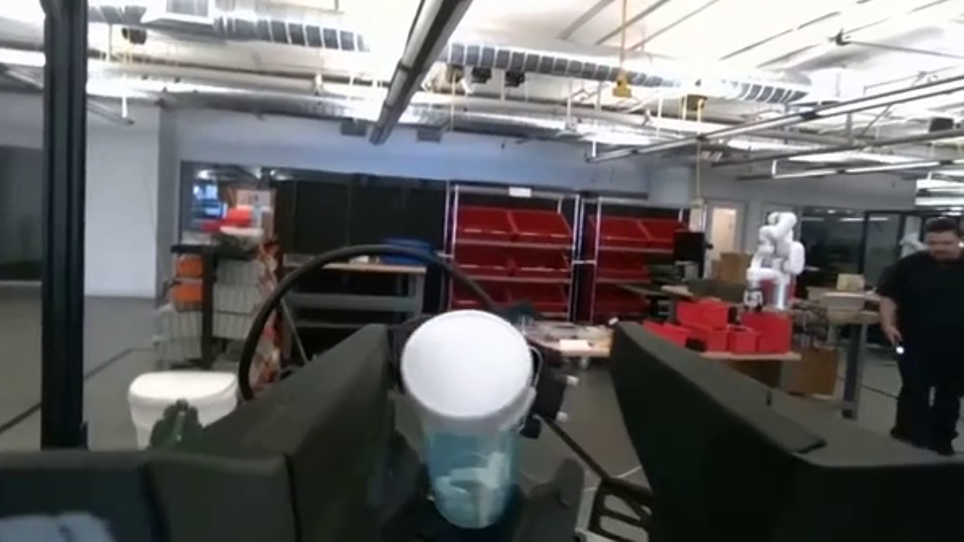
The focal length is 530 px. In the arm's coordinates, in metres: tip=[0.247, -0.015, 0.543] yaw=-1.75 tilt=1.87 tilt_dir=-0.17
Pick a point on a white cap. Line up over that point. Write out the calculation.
White cap: at (467, 371)
Spot straight below the gripper: (492, 451)
Offset right in the picture ≈ -0.007 m
Offset up in the picture ≈ -0.008 m (measured parallel to the ground, though from here the point appears above the landing spot)
Picture right, in the arm's axes = (cos(yaw), sin(yaw)) = (cos(-1.75), sin(-1.75)) = (-0.178, -0.984)
Picture up, in the arm's axes = (-sin(yaw), cos(yaw)) = (0.984, -0.178)
Move = offset right × picture right + offset up × picture up = -0.007 × (-0.178, -0.984) + (-0.008) × (0.984, -0.178) = (-0.007, 0.008) m
Goal = tip + move = (0.247, -0.015) + (-0.007, 0.008) = (0.240, -0.007) m
Distance to move = √((-0.007)² + 0.008²) = 0.011 m
Already lined up (within 0.02 m)? 0.011 < 0.02, so yes
